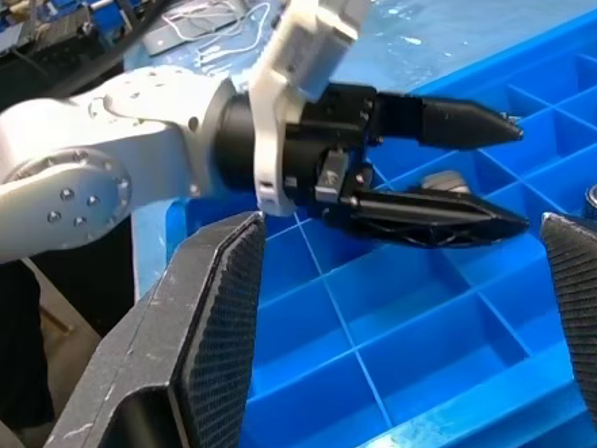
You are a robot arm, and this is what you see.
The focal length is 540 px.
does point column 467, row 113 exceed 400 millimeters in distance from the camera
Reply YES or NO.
NO.
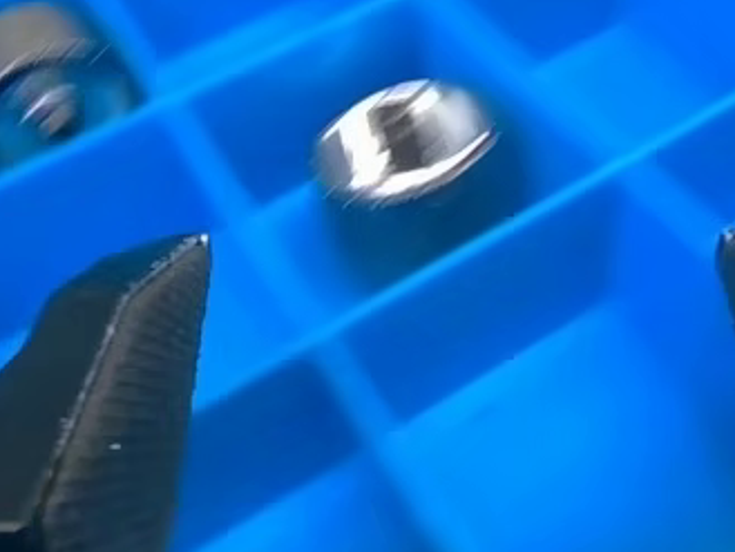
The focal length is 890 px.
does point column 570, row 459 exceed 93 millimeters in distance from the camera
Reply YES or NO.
YES.
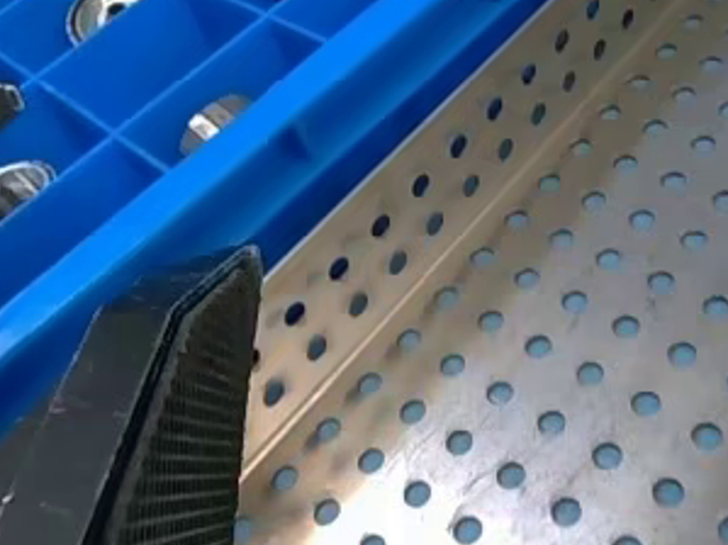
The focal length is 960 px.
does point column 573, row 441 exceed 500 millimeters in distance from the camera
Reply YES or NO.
NO.
